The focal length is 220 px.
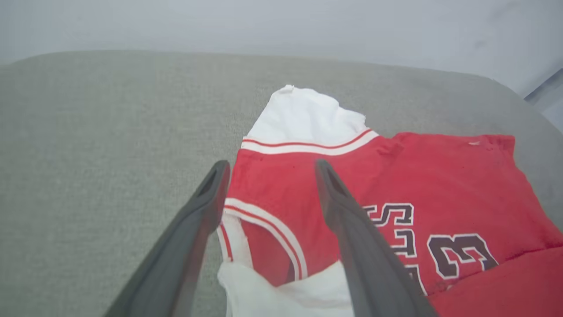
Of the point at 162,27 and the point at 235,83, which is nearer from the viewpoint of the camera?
the point at 235,83

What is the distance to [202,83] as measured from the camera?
317mm

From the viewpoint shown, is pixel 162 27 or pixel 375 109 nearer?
pixel 375 109

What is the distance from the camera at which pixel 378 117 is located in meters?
0.324

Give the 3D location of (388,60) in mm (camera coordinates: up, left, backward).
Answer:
(278, -334, -651)

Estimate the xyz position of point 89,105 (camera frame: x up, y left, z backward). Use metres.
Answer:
(0.057, 0.238, -0.262)

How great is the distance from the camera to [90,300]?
15.2 centimetres

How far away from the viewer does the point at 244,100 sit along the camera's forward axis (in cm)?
30.5

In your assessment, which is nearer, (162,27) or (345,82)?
(345,82)

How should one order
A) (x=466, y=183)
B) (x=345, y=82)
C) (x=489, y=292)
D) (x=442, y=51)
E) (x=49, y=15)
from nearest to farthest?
(x=489, y=292) < (x=466, y=183) < (x=345, y=82) < (x=49, y=15) < (x=442, y=51)

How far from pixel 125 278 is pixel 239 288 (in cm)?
9.1

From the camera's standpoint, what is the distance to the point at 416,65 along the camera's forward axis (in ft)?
2.234

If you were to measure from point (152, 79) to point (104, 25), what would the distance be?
35.0cm

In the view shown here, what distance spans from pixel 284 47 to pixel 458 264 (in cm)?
56.9

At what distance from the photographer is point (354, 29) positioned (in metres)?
0.567

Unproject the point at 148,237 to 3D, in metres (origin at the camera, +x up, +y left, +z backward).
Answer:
(-0.075, 0.114, -0.183)

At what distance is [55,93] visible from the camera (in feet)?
0.887

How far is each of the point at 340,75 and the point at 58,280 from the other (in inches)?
17.17

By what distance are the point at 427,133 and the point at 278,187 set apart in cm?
25.3

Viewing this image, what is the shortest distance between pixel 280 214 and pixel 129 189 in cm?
14.8

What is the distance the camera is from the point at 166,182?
0.704 ft

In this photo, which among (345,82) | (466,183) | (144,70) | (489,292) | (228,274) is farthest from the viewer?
(345,82)

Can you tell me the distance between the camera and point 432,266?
0.207 metres
